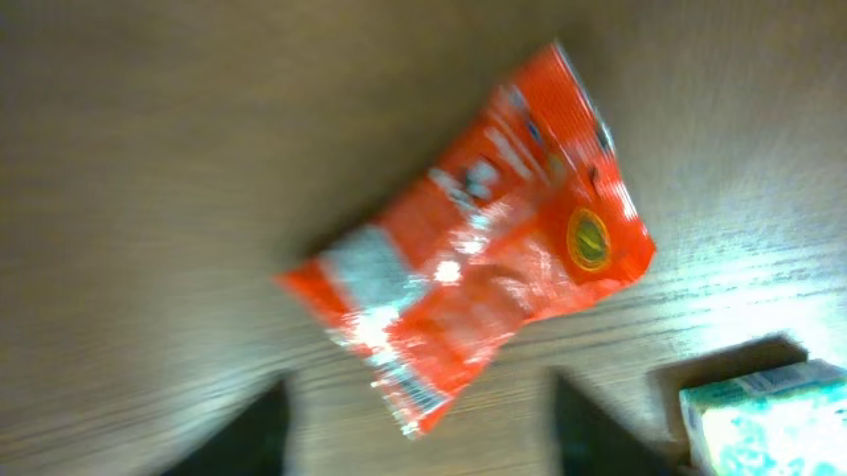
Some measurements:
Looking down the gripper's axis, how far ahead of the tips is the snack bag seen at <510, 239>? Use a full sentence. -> The forward distance from the fingertips along the approach axis to the snack bag seen at <510, 239> is 96 mm.
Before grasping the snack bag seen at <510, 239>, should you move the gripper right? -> Yep
